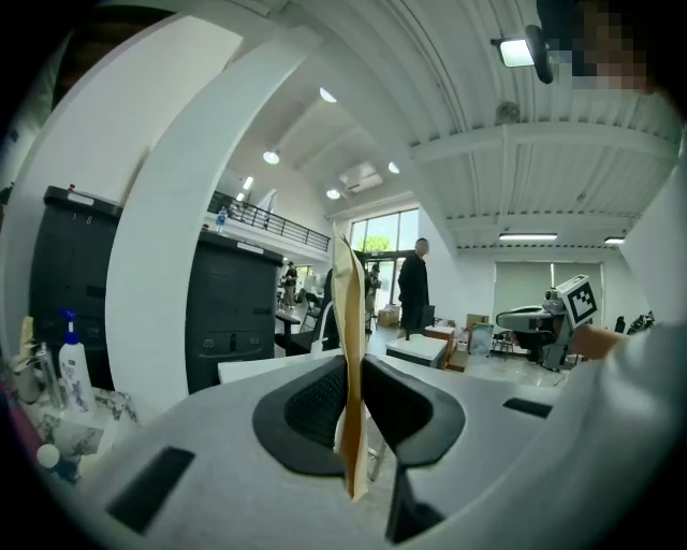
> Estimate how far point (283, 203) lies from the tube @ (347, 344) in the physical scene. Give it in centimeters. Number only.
700.5
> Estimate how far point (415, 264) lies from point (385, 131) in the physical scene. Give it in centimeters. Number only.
154.4
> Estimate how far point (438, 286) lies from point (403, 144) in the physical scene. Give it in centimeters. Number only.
432.9
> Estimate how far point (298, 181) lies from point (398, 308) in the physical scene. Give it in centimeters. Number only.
631.2
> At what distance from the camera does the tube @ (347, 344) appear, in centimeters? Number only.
10.0
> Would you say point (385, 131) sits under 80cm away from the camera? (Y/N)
N
